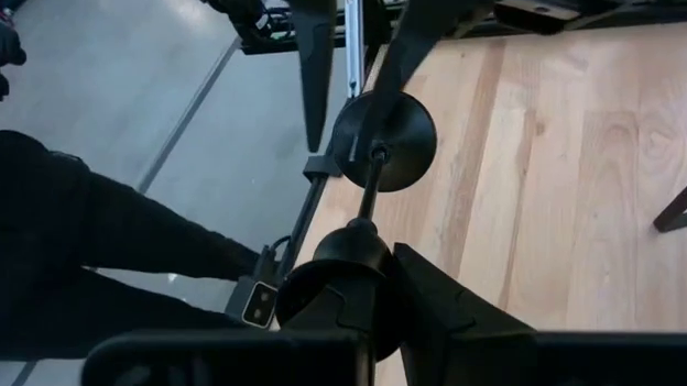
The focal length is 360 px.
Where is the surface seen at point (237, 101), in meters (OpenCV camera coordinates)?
(-0.624, -0.536, 2.097)

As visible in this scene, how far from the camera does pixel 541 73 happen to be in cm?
42.8

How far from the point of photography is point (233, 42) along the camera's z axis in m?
2.474

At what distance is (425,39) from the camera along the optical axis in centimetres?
13.8

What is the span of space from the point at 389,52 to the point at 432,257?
266 millimetres

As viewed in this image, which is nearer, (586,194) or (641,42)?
(586,194)

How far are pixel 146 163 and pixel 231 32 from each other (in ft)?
3.700

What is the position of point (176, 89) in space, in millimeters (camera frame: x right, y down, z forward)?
(-1137, -704, 2427)

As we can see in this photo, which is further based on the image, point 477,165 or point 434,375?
point 477,165

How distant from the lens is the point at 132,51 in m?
2.986

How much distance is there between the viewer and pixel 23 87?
3.393 m

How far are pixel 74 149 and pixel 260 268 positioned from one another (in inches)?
110.76

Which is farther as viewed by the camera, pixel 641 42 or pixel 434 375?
pixel 641 42

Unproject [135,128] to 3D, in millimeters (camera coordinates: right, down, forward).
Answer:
(-1383, -432, 2367)

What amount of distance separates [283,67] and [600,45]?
1885 mm

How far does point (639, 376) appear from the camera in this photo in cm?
3.5

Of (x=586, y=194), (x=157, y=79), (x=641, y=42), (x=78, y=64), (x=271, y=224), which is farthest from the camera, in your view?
(x=78, y=64)

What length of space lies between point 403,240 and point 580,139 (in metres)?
0.214

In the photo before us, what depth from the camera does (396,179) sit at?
6.53 inches

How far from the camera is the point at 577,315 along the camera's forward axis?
0.971 ft

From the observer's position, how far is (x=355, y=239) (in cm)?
9.9

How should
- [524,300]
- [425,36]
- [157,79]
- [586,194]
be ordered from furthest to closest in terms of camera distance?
[157,79] → [586,194] → [524,300] → [425,36]

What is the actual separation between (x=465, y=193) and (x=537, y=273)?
0.108m
